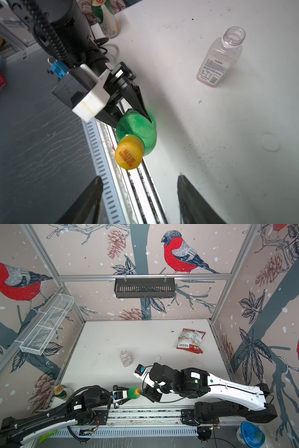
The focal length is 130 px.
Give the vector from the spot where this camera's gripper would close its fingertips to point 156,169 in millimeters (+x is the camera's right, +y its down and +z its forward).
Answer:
(26, 95, 248)

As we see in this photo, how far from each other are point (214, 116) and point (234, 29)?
199 millimetres

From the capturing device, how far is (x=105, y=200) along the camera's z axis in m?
0.329

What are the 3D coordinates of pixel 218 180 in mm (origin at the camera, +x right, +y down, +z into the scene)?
(171, 160, 329)

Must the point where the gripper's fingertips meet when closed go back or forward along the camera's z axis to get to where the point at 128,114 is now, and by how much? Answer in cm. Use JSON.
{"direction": "forward", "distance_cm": 9.0}

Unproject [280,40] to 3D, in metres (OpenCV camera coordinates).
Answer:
(0.413, -0.213, 0.428)

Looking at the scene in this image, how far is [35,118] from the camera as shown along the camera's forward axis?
0.402 meters

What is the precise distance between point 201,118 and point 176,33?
30.5cm

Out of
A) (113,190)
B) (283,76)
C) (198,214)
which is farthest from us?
(283,76)

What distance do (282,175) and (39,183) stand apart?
25.25 inches

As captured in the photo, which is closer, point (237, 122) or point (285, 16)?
point (237, 122)

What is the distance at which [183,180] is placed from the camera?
9.0 centimetres

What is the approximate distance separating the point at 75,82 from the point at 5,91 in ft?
1.941

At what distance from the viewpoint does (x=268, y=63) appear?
0.407 m

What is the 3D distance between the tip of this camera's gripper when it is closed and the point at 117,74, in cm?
14.7

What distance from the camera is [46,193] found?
338 millimetres

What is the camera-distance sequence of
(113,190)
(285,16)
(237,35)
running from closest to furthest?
(237,35) < (113,190) < (285,16)

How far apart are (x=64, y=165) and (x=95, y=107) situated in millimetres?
339

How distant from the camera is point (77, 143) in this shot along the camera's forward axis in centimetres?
37.2

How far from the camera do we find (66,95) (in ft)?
0.379

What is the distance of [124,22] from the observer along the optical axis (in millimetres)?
497

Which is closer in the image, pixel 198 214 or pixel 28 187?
pixel 198 214

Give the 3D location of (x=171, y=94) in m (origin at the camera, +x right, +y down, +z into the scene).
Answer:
(0.066, -0.053, 0.400)

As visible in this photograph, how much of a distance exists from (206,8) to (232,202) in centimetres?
58.8

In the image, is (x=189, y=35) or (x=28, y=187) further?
(x=189, y=35)

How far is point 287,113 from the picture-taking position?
0.364 meters

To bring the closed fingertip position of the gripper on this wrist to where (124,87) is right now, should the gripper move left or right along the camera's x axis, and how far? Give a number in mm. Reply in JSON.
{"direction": "left", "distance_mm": 33}
